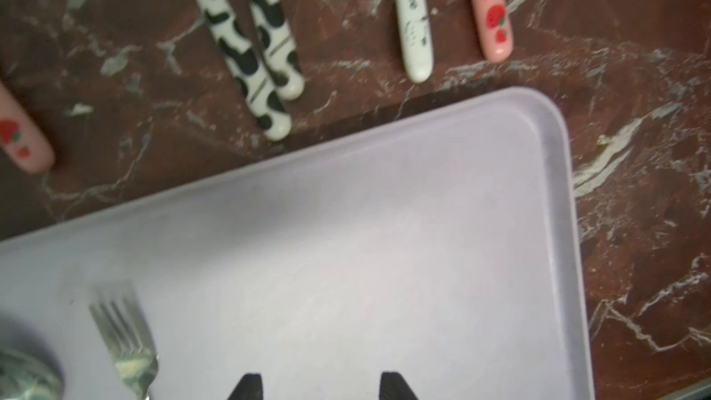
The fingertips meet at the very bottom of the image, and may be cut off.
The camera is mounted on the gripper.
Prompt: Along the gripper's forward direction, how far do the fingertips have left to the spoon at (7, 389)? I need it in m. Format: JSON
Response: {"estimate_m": 0.033}

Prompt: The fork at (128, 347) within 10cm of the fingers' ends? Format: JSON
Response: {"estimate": false}

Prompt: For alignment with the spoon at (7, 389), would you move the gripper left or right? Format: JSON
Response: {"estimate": "left"}

